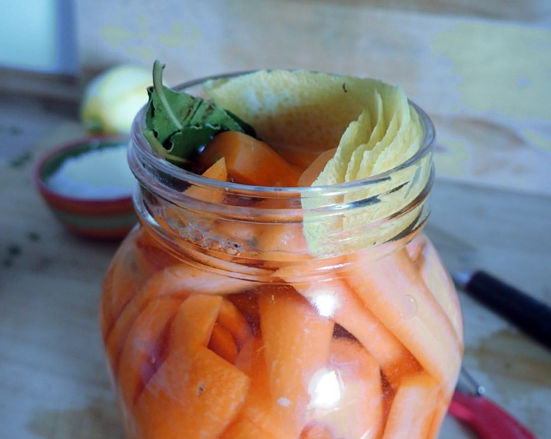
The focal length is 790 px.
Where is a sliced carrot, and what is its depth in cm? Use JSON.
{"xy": [168, 289], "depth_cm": 21.6}
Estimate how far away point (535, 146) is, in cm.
44.2
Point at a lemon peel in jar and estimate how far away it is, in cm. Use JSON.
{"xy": [356, 143], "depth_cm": 20.6}
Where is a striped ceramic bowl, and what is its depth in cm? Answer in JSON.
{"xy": [88, 206], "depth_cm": 35.5}
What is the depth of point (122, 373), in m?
0.226
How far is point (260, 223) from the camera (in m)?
0.197
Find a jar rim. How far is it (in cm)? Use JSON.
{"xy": [263, 190], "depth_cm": 19.2}
